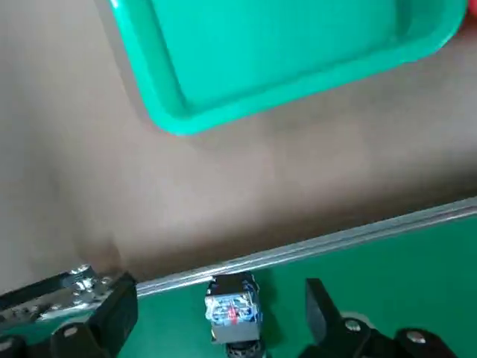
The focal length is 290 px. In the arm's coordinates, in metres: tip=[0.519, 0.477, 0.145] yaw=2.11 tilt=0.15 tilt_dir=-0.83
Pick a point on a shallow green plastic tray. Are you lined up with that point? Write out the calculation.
Shallow green plastic tray: at (214, 63)
Where the gripper would land: (251, 214)
Error right in the picture ≈ -0.034 m
Error up in the picture ≈ 0.147 m
Picture right, in the arm's axes = (cos(yaw), sin(yaw)) = (cos(2.11), sin(2.11)) = (-0.513, 0.858)
Picture up, in the arm's axes = (-sin(yaw), cos(yaw)) = (-0.858, -0.513)
Move = error right * picture right + error up * picture up = -0.034 * (-0.513, 0.858) + 0.147 * (-0.858, -0.513) = (-0.109, -0.105) m
Target = tip + move = (0.519, 0.477) + (-0.109, -0.105) = (0.410, 0.372) m
Length of the move = sqrt((-0.109)^2 + (-0.105)^2) = 0.151 m
Lined up (within 0.02 m)? 0.151 >= 0.02, so no
